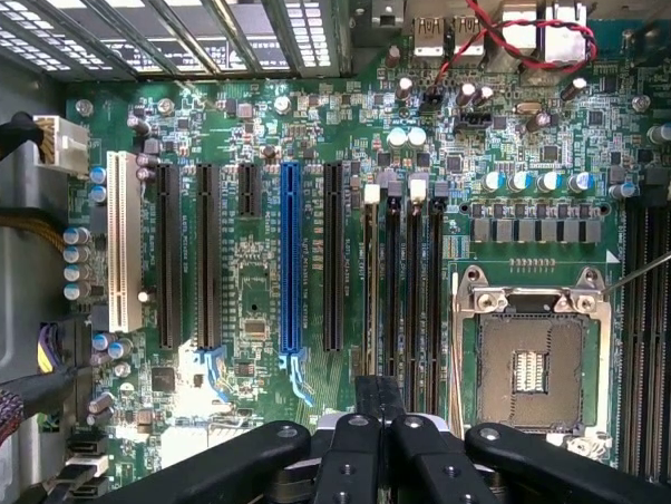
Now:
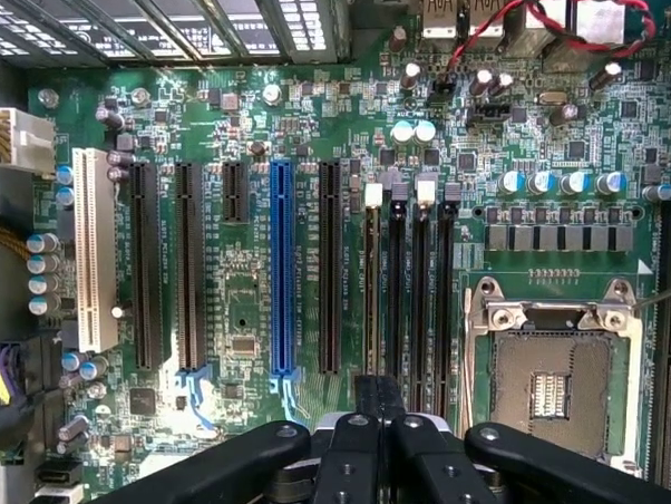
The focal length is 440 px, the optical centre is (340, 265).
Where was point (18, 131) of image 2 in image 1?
[60, 136]
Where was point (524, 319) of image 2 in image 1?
[506, 303]
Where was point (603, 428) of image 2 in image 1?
[578, 401]
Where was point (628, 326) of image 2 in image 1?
[598, 308]
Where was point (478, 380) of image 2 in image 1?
[466, 359]
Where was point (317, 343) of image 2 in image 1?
[321, 326]
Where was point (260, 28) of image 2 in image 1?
[272, 47]
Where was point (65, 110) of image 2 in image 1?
[98, 118]
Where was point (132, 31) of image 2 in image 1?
[159, 49]
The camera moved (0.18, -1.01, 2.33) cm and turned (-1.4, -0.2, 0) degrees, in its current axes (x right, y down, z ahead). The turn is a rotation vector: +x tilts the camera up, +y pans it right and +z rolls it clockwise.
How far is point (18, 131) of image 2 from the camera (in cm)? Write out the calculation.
Same point in image 1: (60, 136)
Lens distortion: small
With the camera's turn undone = (60, 136) rotated by (1.4, 0.2, 0) degrees = (60, 125)
Parallax in x = 60 - 18 = 42 px
Pixels from centre = 60 - 340 = -280 px
Depth = (focal length · move right - pixels from centre · move ahead) / parallax = (440 · 0.18 - (-280) · 2.33) / 42 = (79.2 - (-652.4)) / 42 = 731.6 / 42 = 17.4 cm
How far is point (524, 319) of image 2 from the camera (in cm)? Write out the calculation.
Same point in image 1: (506, 303)
Lens distortion: small
With the camera's turn undone = (506, 303) rotated by (1.4, 0.2, 0) degrees = (507, 292)
Parallax in y = 292 - 319 = -27 px
Pixels from centre = 292 - 265 = 27 px
Depth = (focal length · move down - pixels from centre · move ahead) / parallax = (440 · (-1.01) - 27 · 2.33) / (-27) = (-444.4 - 62.91) / (-27) = -507.31 / (-27) = 18.8 cm
